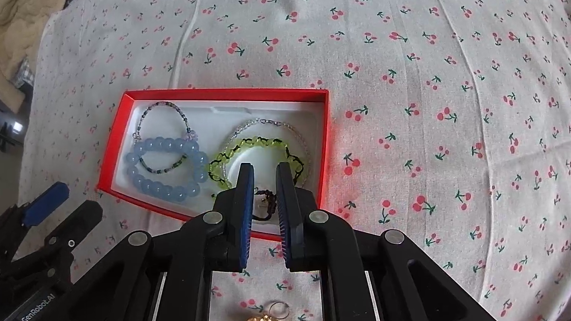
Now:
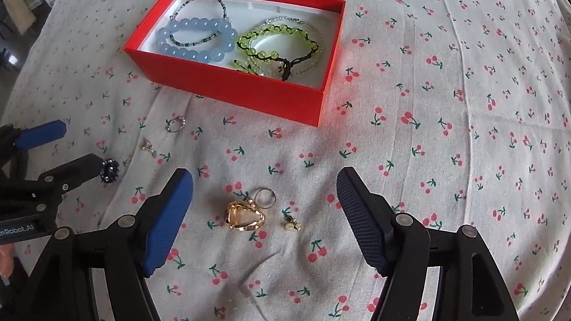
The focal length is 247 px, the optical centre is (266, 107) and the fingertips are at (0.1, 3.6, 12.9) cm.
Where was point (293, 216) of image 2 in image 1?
out of view
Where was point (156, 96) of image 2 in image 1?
[148, 220]
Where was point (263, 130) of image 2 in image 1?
[264, 249]
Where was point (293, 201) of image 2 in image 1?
[307, 309]
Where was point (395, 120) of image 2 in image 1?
[406, 210]
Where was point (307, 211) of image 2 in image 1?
[321, 315]
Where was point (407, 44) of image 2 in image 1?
[413, 101]
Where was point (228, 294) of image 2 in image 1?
out of view
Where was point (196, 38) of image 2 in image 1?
[166, 162]
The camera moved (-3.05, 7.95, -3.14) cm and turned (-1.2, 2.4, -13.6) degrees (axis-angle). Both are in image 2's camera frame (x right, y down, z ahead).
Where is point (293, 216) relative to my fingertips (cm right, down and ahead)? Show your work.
Same point in image 1: out of view, so can't triangulate
Depth by eye ≈ 16.1 cm
Right of the camera ≈ 1.9 cm
Down from the camera ≈ 7.7 cm
From the fingertips = (right, down, depth) − fingertips = (1.9, 7.7, 16.1) − (0.1, 3.6, 12.9) = (1.8, 4.1, 3.2) cm
Between the fingers? no
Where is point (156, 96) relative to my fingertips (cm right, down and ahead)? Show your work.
Same point in image 1: (148, 220)
Lens distortion: too large to triangulate
Depth by eye ≈ 22.1 cm
Right of the camera ≈ -10.6 cm
Down from the camera ≈ -1.0 cm
From the fingertips = (right, down, depth) − fingertips = (-10.6, -1.0, 22.1) − (0.1, 3.6, 12.9) = (-10.7, -4.6, 9.2) cm
Between the fingers? no
